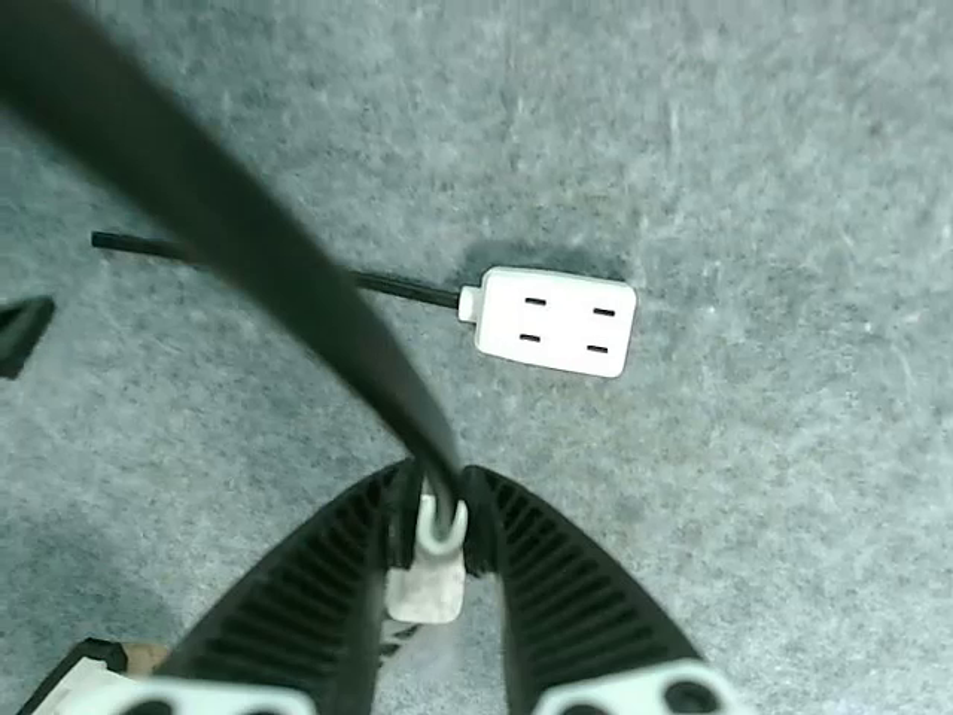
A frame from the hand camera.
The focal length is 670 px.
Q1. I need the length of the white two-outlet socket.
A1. 0.057 m

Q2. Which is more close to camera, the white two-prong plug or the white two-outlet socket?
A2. the white two-prong plug

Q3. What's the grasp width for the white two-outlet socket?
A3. 0.030 m

